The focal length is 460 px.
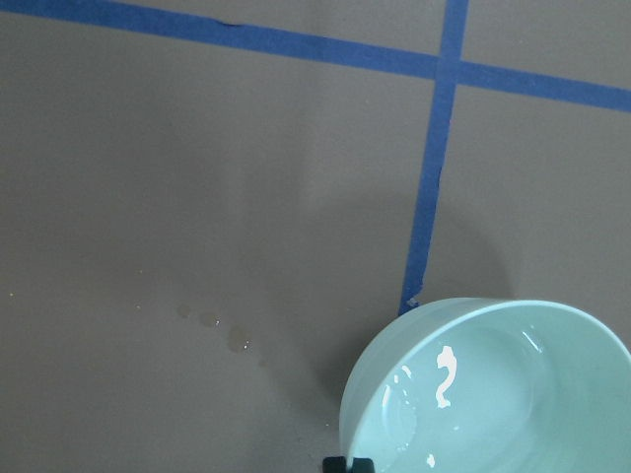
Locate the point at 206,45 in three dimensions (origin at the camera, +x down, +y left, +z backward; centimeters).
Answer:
(-7.8, 4.4, -18.6)

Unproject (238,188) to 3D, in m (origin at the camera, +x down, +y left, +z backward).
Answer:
(-0.021, 0.033, -0.196)

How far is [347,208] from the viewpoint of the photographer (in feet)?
0.67

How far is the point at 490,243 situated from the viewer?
8.50 inches

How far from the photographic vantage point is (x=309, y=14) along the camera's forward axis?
189mm

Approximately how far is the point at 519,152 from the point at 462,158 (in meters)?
0.03

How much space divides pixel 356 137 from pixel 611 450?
6.61 inches

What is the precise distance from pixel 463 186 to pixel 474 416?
108mm

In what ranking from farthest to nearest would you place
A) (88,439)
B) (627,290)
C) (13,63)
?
(627,290) → (88,439) → (13,63)

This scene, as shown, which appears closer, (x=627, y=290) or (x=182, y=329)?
(x=182, y=329)

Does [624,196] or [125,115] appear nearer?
[125,115]

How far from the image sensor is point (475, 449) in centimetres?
21.5

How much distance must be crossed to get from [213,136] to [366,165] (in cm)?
6.7

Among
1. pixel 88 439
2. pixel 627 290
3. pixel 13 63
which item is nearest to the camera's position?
pixel 13 63

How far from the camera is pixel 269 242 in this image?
202mm

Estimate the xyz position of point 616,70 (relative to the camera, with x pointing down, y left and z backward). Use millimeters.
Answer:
(-78, -139, -210)

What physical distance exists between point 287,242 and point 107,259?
3.01 inches

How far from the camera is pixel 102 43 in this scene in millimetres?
180

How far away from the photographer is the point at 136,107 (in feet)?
0.61

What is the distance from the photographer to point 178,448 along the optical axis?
0.21m

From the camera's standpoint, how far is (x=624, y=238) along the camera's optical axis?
0.23 m

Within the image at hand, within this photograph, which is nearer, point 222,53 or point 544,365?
point 222,53

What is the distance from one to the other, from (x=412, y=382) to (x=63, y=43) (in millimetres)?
206
